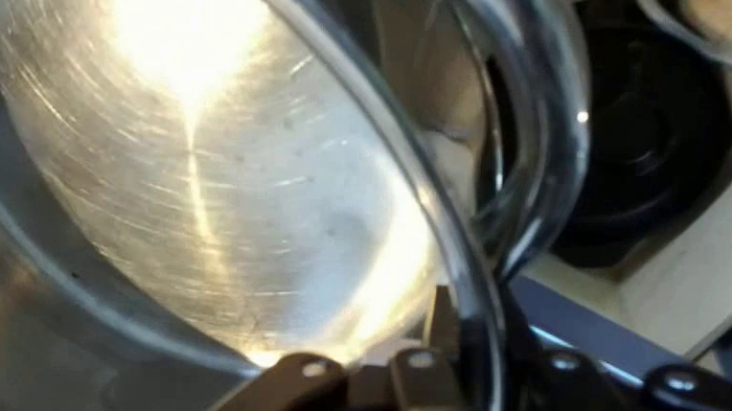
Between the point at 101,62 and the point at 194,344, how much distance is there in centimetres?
11.2

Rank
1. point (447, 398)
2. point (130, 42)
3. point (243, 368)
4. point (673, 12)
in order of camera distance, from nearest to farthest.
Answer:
point (447, 398) → point (130, 42) → point (243, 368) → point (673, 12)

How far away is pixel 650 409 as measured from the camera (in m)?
0.12

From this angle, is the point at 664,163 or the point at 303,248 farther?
the point at 664,163

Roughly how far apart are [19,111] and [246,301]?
0.340ft

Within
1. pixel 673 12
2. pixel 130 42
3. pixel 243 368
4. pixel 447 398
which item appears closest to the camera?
pixel 447 398

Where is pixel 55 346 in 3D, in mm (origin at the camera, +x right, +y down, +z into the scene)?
(-119, 54, 260)

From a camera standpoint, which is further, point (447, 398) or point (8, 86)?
point (8, 86)

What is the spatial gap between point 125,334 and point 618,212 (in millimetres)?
614

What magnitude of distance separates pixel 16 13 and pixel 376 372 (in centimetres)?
17.1

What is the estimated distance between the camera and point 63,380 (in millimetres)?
257

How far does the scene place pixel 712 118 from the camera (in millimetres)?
720

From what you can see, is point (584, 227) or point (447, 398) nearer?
point (447, 398)

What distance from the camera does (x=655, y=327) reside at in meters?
0.73

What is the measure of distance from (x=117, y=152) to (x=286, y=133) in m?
0.07

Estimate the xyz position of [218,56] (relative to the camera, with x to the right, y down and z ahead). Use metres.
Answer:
(-0.045, -0.045, 0.217)

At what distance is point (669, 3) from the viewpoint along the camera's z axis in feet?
2.21

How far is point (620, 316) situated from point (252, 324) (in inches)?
24.63

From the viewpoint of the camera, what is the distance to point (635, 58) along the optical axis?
0.69 meters

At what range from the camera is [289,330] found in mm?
259

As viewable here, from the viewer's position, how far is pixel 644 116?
72.2 centimetres

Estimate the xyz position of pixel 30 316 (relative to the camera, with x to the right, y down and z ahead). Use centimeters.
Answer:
(-12.8, 4.2, 26.0)

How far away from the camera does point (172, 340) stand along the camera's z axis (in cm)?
27.2
